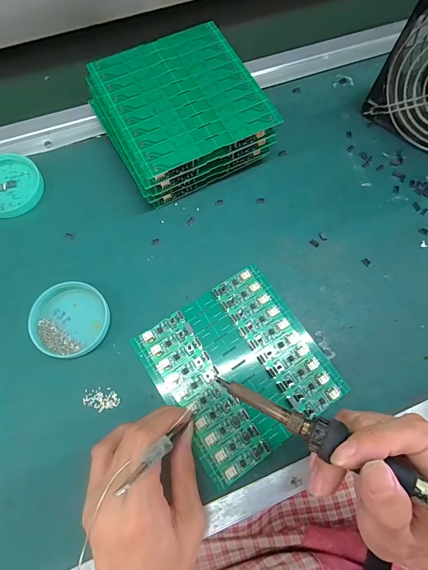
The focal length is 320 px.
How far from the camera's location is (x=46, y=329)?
28.0cm

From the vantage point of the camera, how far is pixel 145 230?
1.051ft

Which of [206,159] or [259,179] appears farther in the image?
[259,179]

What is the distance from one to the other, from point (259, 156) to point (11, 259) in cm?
26.6

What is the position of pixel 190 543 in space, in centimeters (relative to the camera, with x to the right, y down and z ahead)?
(-1.5, 16.1, 20.1)

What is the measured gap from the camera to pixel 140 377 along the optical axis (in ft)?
0.90

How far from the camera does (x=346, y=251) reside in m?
0.32

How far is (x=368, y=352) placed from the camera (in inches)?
11.33

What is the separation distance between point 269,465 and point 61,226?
28.6 cm

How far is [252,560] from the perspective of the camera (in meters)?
0.33

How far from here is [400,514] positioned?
0.514ft

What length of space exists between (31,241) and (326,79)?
0.38 metres

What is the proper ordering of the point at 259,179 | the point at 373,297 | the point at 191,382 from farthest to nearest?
the point at 259,179
the point at 373,297
the point at 191,382

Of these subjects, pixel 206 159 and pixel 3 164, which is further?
pixel 3 164

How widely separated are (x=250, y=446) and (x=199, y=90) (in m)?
0.32

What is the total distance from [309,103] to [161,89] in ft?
0.59

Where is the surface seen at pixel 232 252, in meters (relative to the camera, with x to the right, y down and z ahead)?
(0.018, -0.032, 0.314)

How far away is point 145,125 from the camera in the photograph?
0.950 ft

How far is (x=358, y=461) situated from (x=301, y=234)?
213mm

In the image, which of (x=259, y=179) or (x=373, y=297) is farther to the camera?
(x=259, y=179)

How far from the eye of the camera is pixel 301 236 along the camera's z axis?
32.3 cm

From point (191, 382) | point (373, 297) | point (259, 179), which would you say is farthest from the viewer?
point (259, 179)

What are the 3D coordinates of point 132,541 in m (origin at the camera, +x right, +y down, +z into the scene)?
(-0.045, 0.142, 0.179)
